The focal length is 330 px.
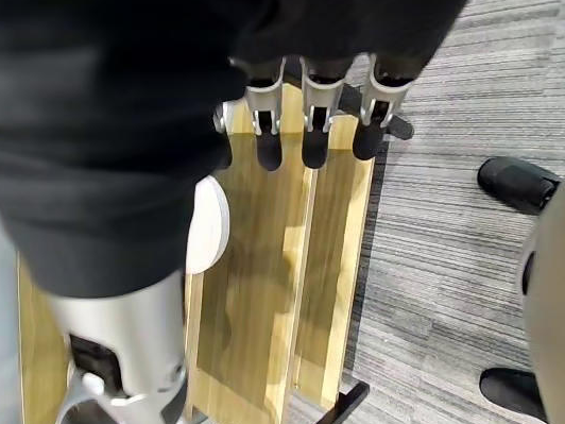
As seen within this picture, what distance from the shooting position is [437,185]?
62.7 cm

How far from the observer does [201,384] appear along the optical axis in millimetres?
558

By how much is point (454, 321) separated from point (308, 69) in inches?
24.03

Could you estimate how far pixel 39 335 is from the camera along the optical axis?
0.371 metres

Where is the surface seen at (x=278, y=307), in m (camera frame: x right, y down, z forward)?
(-0.005, 0.135, 0.462)

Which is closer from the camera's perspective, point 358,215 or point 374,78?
point 374,78

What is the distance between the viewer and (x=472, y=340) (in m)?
0.593

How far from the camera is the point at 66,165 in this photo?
0.040 m

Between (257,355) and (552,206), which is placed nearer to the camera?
(552,206)

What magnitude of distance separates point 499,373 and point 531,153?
34.9 centimetres

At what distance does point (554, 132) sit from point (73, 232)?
664mm

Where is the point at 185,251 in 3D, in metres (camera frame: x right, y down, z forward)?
(-0.018, 0.007, 0.060)

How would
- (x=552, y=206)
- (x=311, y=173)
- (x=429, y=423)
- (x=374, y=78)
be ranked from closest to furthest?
(x=374, y=78)
(x=552, y=206)
(x=311, y=173)
(x=429, y=423)

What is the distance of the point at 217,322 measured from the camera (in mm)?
536

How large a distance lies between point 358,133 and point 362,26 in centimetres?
11.0

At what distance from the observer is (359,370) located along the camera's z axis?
705 mm

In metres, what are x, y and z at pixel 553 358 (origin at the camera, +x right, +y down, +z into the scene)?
(0.113, 0.062, 0.146)

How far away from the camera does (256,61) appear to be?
0.073 metres

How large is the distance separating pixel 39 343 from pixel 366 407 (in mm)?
622

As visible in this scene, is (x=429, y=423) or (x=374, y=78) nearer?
(x=374, y=78)

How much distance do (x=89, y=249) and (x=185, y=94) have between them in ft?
0.085

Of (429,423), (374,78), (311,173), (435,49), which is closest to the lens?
(435,49)

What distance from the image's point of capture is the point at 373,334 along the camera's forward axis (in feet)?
2.261
